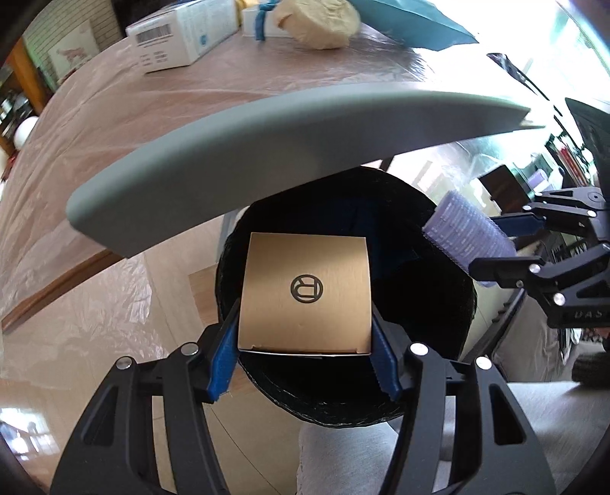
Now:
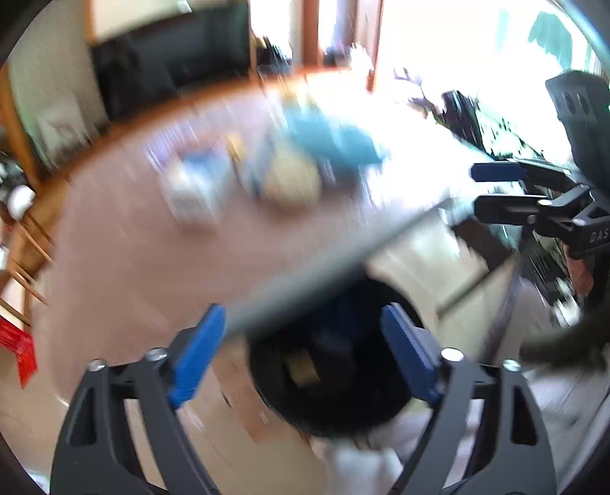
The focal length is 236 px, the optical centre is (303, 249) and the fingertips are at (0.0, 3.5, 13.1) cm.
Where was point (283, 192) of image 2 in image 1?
[300, 13]
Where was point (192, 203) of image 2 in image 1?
[161, 33]
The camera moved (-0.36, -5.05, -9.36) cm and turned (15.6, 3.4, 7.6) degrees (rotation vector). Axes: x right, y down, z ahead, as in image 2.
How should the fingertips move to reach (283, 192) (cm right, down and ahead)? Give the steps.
Match in image 1: (300, 13)
Lens distortion: too large to triangulate
Estimated depth ≈ 21.5 cm
Right of the camera ≈ -1.9 cm
Down from the camera ≈ -5.4 cm
Offset = (right, down, depth) − fingertips = (-1.9, -5.4, 21.5) − (0.0, 3.5, 13.1) = (-1.9, -8.9, 8.4) cm
Between the fingers? no
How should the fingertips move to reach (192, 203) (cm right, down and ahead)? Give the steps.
Match in image 1: (161, 33)
Lens distortion: too large to triangulate
Estimated depth ≈ 21.2 cm
Right of the camera ≈ -11.0 cm
Down from the camera ≈ -4.5 cm
Offset = (right, down, depth) − fingertips = (-11.0, -4.5, 21.2) − (0.0, 3.5, 13.1) = (-11.0, -8.0, 8.1) cm
Between the fingers? no
